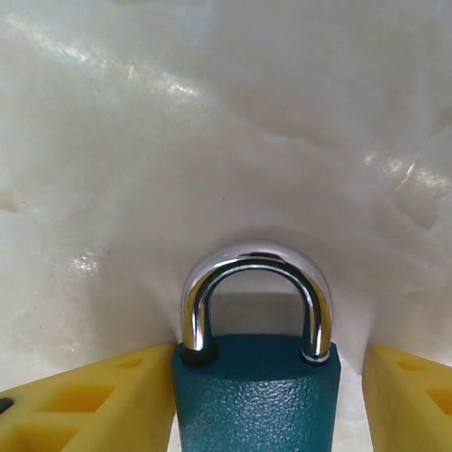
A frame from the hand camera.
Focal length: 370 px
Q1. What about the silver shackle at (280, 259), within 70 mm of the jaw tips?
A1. Yes

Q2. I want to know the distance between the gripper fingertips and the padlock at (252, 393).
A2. 16 mm

